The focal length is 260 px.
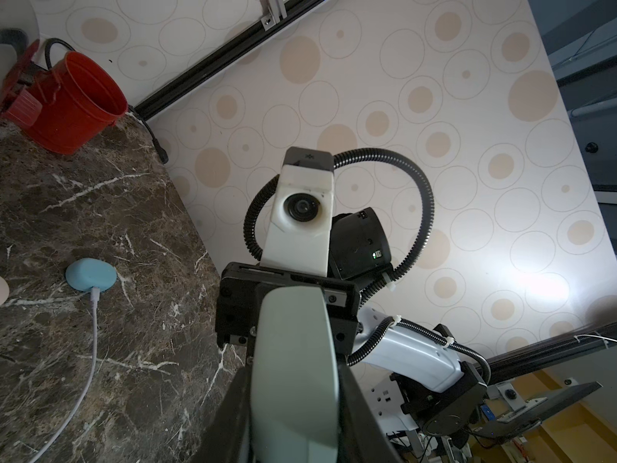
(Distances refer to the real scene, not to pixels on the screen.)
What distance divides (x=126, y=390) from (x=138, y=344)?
0.06m

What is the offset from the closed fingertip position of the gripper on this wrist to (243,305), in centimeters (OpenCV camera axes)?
(-3.9, -0.3, 8.1)

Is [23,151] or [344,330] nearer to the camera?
[344,330]

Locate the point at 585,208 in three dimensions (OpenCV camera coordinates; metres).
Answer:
(0.662, -0.051, 0.671)

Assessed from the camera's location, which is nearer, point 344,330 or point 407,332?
point 344,330

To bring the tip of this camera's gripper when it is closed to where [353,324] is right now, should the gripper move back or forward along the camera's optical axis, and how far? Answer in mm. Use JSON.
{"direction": "forward", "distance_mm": 91}

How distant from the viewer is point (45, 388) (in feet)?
0.87

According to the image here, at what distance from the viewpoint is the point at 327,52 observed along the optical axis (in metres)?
0.65

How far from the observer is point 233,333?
189 millimetres

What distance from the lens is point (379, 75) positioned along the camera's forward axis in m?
0.65

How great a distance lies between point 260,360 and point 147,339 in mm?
436

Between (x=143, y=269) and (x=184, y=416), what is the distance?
247 millimetres

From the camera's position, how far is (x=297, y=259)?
187 mm

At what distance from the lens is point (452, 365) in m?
0.36

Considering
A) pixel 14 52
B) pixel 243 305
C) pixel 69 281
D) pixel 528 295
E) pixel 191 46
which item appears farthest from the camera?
pixel 528 295

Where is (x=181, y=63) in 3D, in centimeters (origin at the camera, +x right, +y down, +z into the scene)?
(-32.1, -39.4, 62.7)

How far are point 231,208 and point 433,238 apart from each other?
0.56m

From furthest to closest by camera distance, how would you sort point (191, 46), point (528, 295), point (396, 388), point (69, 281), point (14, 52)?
point (528, 295)
point (191, 46)
point (396, 388)
point (69, 281)
point (14, 52)

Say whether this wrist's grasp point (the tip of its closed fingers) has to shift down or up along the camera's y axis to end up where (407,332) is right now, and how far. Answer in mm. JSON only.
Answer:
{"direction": "down", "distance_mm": 75}

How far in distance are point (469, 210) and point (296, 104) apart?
20.22 inches

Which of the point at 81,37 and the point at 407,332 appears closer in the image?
the point at 407,332

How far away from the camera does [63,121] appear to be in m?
0.35

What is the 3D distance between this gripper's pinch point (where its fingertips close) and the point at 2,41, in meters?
0.31

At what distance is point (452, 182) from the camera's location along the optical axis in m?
0.68

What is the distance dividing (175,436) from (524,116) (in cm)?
93.9

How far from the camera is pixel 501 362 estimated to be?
741 mm

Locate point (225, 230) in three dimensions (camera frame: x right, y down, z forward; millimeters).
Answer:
(-249, -3, 753)
